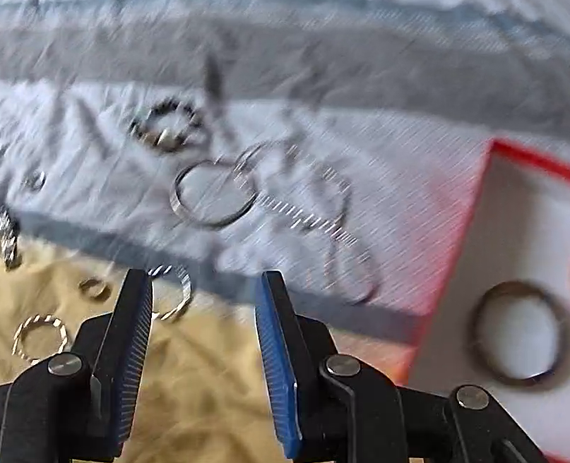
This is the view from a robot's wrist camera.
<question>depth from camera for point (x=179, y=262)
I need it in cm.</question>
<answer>Around 30.1 centimeters.</answer>
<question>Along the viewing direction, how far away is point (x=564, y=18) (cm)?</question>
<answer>The depth is 49.6 centimeters.</answer>
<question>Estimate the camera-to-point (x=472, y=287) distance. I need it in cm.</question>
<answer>About 27.7 centimeters from the camera.</answer>
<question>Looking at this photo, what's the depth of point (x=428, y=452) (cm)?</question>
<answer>7.5 centimeters from the camera.</answer>
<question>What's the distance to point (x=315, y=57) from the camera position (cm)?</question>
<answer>It's about 43.5 centimeters away.</answer>
